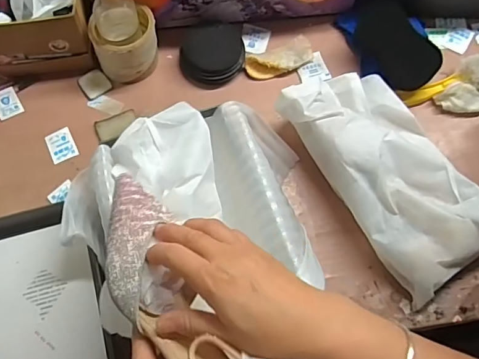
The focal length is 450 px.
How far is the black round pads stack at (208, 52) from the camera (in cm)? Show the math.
Endpoints: (178, 56), (245, 56)
Physical size ~ 9.7 cm
Size in pixels = 245 - 178 = 67 px
Distance from the camera = focal length * physical size / size in pixels = 450 * 9.7 / 67 = 65.1 cm
